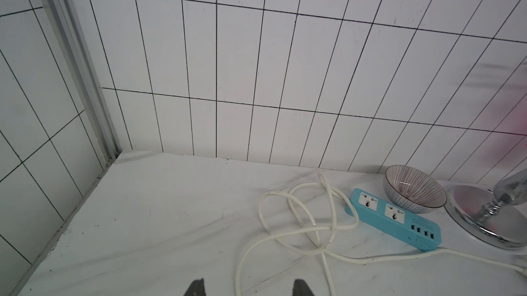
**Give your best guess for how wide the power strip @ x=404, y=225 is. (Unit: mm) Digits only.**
55

